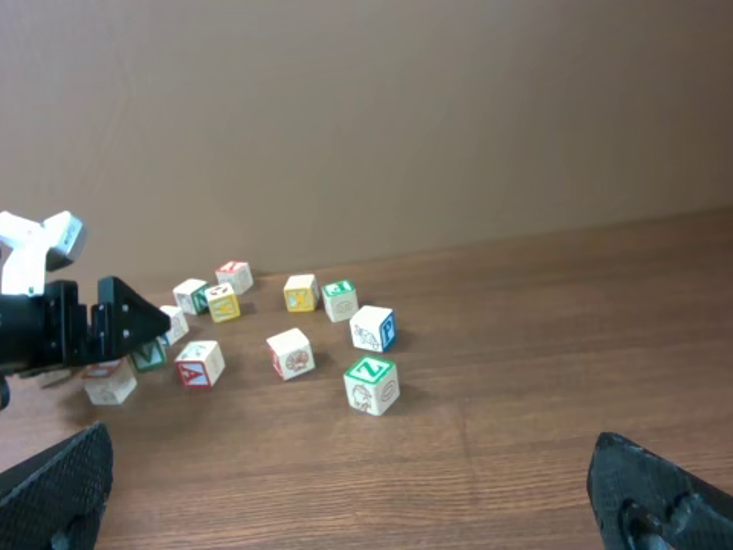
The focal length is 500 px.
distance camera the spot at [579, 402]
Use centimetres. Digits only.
35.9
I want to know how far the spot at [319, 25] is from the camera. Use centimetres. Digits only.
51.9
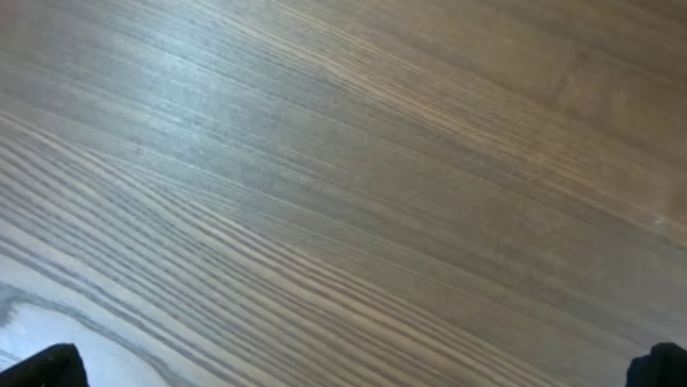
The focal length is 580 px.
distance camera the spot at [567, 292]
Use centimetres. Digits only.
40.4
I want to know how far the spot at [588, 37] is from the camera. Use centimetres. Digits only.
41.3
